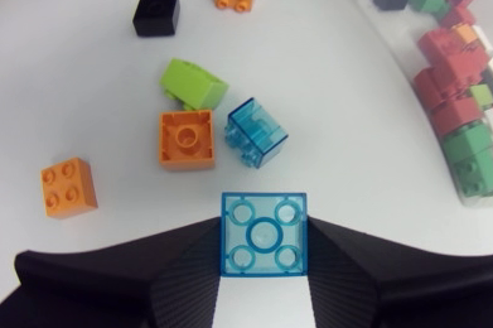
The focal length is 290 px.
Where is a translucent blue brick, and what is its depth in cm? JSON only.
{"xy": [264, 217], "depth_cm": 9.8}
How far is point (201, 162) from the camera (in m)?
0.159
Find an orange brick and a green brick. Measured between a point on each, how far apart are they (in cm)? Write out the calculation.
Orange brick: at (68, 188), depth ≈ 14.1 cm
Green brick: at (192, 86), depth ≈ 16.1 cm
Offset across the image ≈ 9.7 cm
Depth offset = 16.1 − 14.1 = 2.0 cm
Total distance = √(offset across the image² + depth offset²) = √(9.7² + 2.0²) = 9.9 cm
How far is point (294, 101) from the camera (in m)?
0.203
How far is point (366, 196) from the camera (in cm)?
18.8
